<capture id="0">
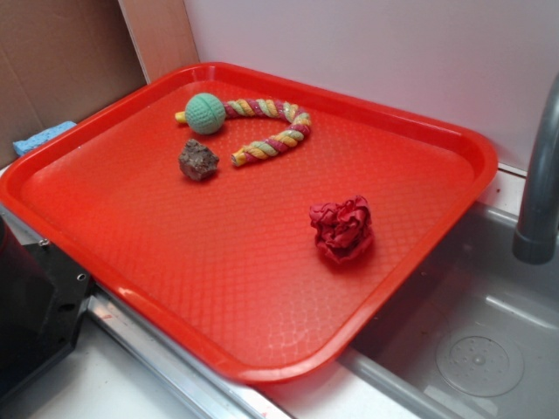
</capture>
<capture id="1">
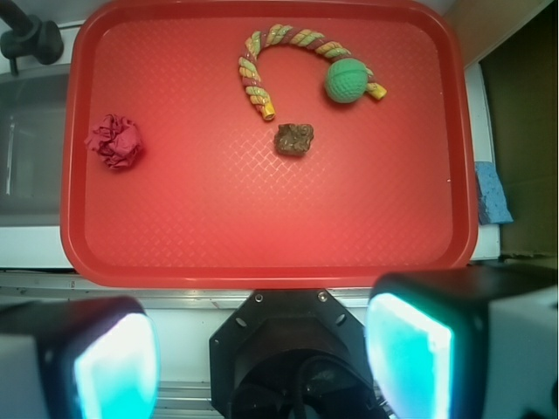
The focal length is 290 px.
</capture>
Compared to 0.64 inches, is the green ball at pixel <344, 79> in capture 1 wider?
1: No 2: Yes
2: Yes
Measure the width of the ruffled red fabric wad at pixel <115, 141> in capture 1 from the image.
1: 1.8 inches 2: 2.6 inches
1: 1.8 inches
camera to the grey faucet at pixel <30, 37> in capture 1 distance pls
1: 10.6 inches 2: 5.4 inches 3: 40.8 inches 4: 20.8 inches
1: 10.6 inches
